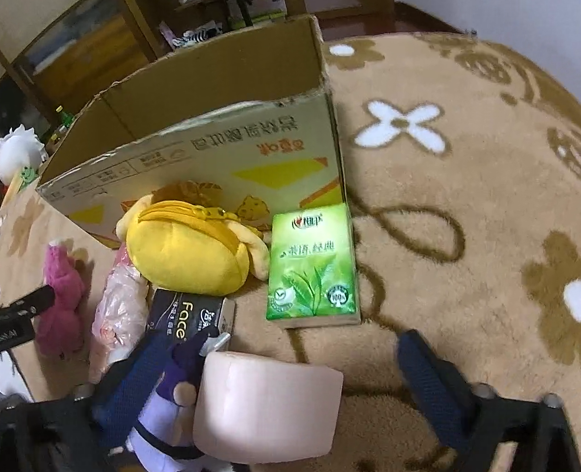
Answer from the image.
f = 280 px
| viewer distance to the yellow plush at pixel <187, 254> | 6.5 inches |
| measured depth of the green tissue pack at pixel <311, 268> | 6.5 inches |
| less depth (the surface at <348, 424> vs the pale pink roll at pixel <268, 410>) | the pale pink roll at pixel <268, 410> |
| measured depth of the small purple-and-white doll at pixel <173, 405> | 4.6 inches |
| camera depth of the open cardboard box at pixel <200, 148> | 5.5 inches |
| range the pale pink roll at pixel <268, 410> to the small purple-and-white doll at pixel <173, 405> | 2.1 inches |
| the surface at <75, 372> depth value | 7.8 inches |
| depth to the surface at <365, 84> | 11.2 inches |
